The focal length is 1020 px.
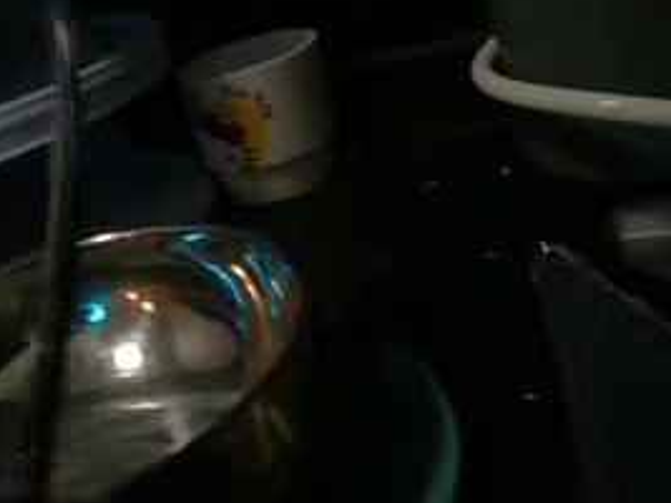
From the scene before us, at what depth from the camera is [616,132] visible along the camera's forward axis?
46.8 centimetres

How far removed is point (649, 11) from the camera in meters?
0.446

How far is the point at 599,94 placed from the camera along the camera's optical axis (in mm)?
453

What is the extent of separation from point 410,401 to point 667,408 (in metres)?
0.260

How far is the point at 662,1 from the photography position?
444 mm

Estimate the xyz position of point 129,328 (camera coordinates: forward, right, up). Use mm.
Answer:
(342, -69, -26)

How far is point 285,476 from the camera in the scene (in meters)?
0.275

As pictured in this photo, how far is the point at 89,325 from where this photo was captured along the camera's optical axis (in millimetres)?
346

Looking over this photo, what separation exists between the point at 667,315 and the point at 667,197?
41.0 cm

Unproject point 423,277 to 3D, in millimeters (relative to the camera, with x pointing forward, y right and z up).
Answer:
(455, 37, -10)

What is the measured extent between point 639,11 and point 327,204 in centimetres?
18.5

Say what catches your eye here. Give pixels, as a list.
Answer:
- thin spoon [56,220]

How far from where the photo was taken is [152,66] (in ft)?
1.679

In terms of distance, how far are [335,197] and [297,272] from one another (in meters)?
0.247

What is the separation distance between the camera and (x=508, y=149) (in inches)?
21.91
